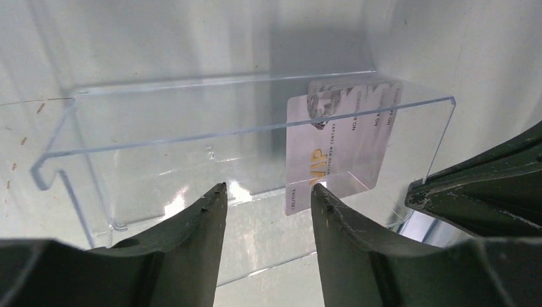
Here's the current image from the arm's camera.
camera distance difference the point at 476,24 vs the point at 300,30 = 6 centimetres
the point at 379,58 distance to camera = 20 centimetres
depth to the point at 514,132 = 34 centimetres
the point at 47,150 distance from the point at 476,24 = 31 centimetres
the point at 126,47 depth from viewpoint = 14 centimetres
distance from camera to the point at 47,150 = 14 centimetres
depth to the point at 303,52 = 17 centimetres
